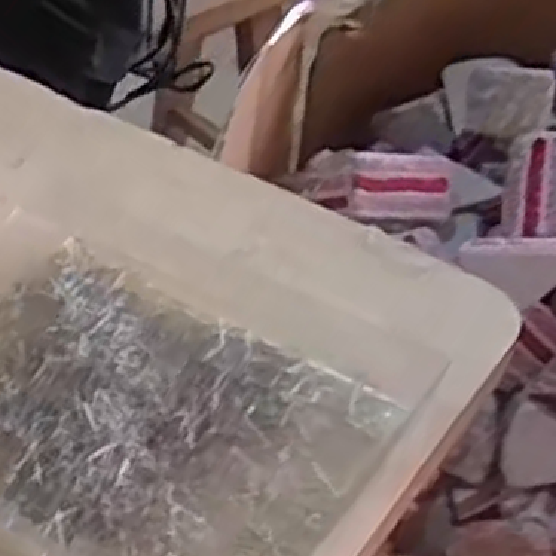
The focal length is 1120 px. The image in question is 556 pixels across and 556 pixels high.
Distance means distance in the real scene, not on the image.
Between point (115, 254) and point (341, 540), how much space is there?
0.638 feet

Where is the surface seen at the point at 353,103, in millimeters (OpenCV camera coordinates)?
(71, -169, 1139)

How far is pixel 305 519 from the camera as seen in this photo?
0.461 m

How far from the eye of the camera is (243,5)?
5.115 feet

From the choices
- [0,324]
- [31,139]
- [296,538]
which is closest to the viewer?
[296,538]

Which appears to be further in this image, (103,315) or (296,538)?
(103,315)

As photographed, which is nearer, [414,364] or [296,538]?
[296,538]

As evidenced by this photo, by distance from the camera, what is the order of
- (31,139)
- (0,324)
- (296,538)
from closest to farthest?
(296,538) → (0,324) → (31,139)

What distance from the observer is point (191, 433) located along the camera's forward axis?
476 millimetres

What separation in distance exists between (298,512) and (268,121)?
614 millimetres

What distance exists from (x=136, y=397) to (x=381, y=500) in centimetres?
11.5

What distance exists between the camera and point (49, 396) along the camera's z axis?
0.472 metres

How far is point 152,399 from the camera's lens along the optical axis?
1.597ft

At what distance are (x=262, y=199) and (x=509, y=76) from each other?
52.1 cm

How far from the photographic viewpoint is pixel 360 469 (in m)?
0.488

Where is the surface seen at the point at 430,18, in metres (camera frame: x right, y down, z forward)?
(0.133, -0.229, 1.057)

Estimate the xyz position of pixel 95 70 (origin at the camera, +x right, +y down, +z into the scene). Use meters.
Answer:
(-0.169, -0.191, 1.053)

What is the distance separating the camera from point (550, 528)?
2.799ft

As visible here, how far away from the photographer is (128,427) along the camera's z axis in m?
0.467

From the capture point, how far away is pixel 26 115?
0.664 metres

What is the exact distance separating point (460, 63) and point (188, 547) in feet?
2.602

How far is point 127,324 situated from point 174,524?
11.3 centimetres
